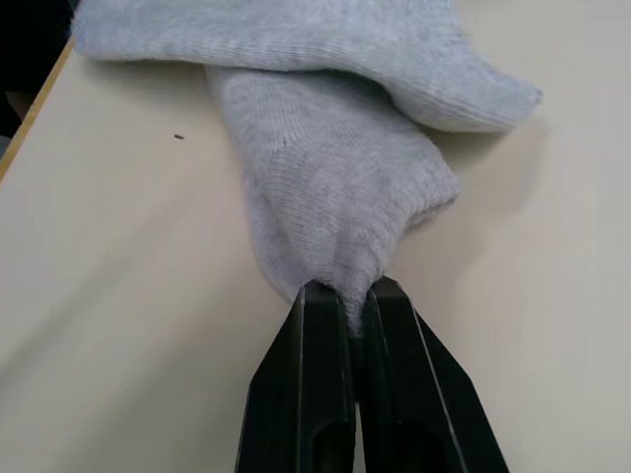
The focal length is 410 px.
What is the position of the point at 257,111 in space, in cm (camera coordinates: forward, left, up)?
(11.8, 1.7, 3.6)

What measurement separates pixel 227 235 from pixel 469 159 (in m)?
0.082

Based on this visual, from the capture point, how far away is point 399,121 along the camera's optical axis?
0.397 ft

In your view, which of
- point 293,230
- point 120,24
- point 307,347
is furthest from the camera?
point 120,24

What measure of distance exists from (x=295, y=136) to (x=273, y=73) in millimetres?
32

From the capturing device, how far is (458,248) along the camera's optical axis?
11.8cm

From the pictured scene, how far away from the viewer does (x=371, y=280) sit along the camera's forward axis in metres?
0.082

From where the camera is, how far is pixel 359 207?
3.69 inches

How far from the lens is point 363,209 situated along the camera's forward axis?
0.093 metres

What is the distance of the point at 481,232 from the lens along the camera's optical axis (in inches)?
4.75

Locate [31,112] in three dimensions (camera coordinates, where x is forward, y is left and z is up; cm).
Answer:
(17.6, 12.2, 5.3)

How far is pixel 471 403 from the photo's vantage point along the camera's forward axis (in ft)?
0.196

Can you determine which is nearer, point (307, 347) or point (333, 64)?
point (307, 347)

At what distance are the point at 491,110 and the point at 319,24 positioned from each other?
5.8 cm

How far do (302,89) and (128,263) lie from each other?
0.253ft

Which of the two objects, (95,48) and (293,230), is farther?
(95,48)

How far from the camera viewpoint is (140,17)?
151 mm

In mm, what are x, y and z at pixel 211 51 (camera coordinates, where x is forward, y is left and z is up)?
(129, 33, 59)

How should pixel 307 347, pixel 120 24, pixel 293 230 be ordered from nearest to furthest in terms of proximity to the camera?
pixel 307 347, pixel 293 230, pixel 120 24

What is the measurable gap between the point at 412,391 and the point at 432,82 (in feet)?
0.285

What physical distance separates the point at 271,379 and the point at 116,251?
9.2cm

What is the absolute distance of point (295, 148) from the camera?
10.6 centimetres
